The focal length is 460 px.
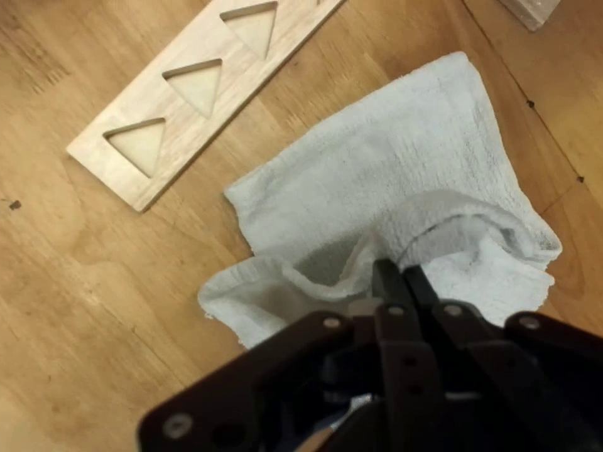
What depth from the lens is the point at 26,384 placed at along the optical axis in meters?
0.276

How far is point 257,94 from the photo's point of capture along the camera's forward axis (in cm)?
29.1

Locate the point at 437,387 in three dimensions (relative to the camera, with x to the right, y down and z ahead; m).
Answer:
(0.026, 0.031, 0.088)

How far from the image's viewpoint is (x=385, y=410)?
8.3 centimetres

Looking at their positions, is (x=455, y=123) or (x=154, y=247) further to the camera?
(x=455, y=123)

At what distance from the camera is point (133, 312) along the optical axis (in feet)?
0.933

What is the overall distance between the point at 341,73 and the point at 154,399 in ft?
0.786

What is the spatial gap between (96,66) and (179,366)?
188 millimetres

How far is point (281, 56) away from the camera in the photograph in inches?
11.05

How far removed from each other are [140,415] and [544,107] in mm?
346

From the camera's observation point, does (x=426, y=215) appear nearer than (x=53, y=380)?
Yes

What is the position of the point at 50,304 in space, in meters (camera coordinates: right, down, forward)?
(-0.148, 0.046, 0.276)

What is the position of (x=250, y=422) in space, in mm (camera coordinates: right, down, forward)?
(-10, 38, 88)

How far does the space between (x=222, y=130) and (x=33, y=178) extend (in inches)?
4.39

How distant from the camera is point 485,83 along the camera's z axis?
0.320 m

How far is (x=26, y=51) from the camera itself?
10.52 inches

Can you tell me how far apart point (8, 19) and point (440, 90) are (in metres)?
0.262

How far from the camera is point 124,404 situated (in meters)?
0.286

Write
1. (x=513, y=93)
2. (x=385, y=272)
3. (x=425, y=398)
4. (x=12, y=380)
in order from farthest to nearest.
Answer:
(x=513, y=93), (x=12, y=380), (x=385, y=272), (x=425, y=398)

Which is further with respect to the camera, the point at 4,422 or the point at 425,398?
the point at 4,422

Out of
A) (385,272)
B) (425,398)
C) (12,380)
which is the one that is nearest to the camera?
(425,398)

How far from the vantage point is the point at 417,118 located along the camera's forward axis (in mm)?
305

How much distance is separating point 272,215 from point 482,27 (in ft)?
0.643
